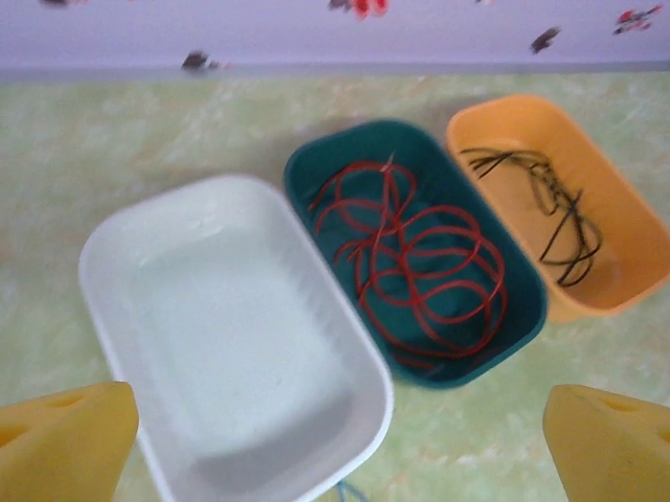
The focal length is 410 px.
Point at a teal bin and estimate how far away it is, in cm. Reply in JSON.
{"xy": [529, 324], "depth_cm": 34.3}
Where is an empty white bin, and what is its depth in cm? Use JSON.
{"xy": [116, 261], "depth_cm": 32.6}
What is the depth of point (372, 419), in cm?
29.7
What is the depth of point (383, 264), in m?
0.40
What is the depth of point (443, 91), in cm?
53.6
